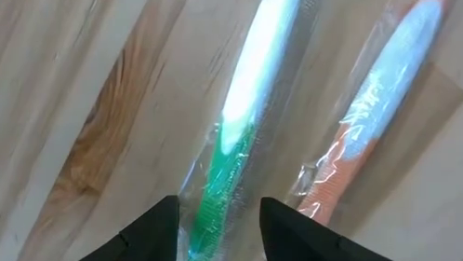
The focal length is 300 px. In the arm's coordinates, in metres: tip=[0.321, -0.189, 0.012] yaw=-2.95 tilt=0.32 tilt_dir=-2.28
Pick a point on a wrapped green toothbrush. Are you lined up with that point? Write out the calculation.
Wrapped green toothbrush: at (239, 129)
Spot straight below the gripper: (216, 210)
Gap right in the image ≈ 0.008 m
Gap up in the image ≈ 0.030 m
Image right, in the arm's axes = (cos(yaw), sin(yaw)) = (cos(-2.95), sin(-2.95)) = (-0.982, -0.190)
Image up, in the arm's axes = (-sin(yaw), cos(yaw)) = (0.190, -0.982)
Move = gap right × image right + gap up × image up = 0.008 × (-0.982, -0.190) + 0.030 × (0.190, -0.982) = (-0.002, -0.031) m
New position = tip + move = (0.321, -0.189) + (-0.002, -0.031) = (0.319, -0.220) m
Distance to move = √((-0.002)² + (-0.031)²) = 0.031 m
Lined up (within 0.02 m)? 0.031 ≥ 0.02, so no
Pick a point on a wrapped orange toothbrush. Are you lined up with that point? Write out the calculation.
Wrapped orange toothbrush: at (374, 110)
Spot straight below the gripper: (216, 210)
Gap right in the image ≈ 0.062 m
Gap up in the image ≈ 0.037 m
Image right, in the arm's axes = (cos(yaw), sin(yaw)) = (cos(-2.95), sin(-2.95)) = (-0.982, -0.190)
Image up, in the arm's axes = (-sin(yaw), cos(yaw)) = (0.190, -0.982)
Move = gap right × image right + gap up × image up = 0.062 × (-0.982, -0.190) + 0.037 × (0.190, -0.982) = (-0.054, -0.048) m
New position = tip + move = (0.321, -0.189) + (-0.054, -0.048) = (0.267, -0.237) m
Distance to move = √((-0.054)² + (-0.048)²) = 0.072 m
Lined up (within 0.02 m)? 0.072 ≥ 0.02, so no
